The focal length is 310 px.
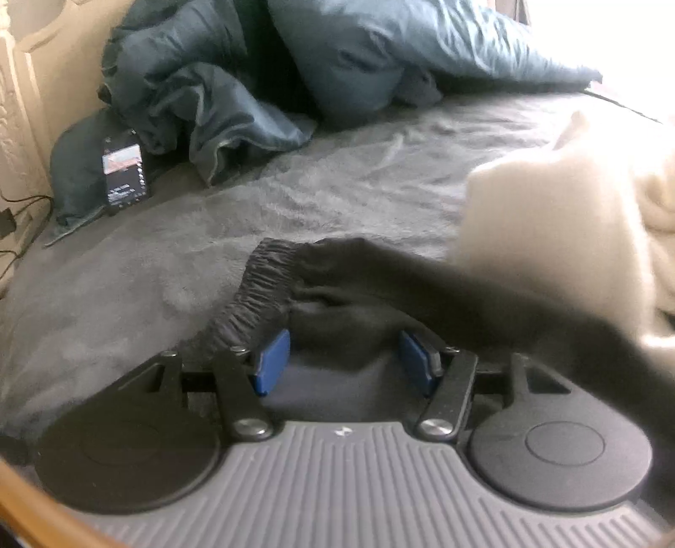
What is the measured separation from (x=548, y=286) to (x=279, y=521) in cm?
15.1

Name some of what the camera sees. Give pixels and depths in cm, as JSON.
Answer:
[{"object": "cream fleece garment", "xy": [548, 236], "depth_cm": 13.6}, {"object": "phone", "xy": [124, 173], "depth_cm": 39.2}, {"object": "dark quilt", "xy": [261, 72], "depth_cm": 42.3}]

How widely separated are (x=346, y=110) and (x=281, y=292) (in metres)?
0.39

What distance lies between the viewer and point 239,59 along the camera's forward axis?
40.6cm

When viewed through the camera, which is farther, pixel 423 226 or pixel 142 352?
pixel 423 226

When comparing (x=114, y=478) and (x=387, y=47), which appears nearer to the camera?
(x=114, y=478)

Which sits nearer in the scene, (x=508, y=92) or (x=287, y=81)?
(x=287, y=81)

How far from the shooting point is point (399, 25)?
0.36m

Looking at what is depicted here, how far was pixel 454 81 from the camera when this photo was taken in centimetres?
51.2

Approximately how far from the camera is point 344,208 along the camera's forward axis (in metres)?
0.27

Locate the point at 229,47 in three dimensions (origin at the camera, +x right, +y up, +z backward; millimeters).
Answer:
(-187, 352, -389)

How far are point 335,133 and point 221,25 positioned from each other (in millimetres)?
274

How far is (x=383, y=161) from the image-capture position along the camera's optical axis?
34.3 cm

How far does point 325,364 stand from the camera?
0.14 m

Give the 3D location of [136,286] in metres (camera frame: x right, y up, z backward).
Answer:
(-0.179, -0.015, -0.226)

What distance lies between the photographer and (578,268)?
12.4cm

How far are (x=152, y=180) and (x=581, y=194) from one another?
20.18 inches

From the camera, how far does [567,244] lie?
12.8cm
